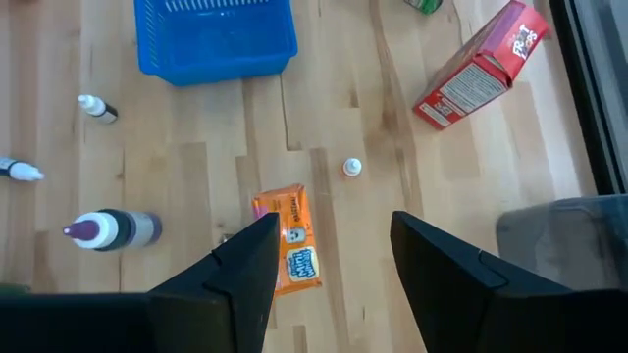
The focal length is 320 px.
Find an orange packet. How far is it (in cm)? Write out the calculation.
Pixel: (285, 201)
Edge pixels: (276, 190), (301, 289)
Size in pixels = √((301 − 276)² + (289 − 190)²) = 102 px
True size ≈ 7.2 cm
Depth = focal length × true size ÷ size in pixels = 320 × 7.2 ÷ 102 = 22.6 cm
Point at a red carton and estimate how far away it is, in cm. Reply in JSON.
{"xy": [474, 78], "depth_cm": 27.5}
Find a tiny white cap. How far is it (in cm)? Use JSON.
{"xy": [351, 168], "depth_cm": 31.9}
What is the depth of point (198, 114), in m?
0.36
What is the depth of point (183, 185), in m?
0.35
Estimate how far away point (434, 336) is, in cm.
7.9
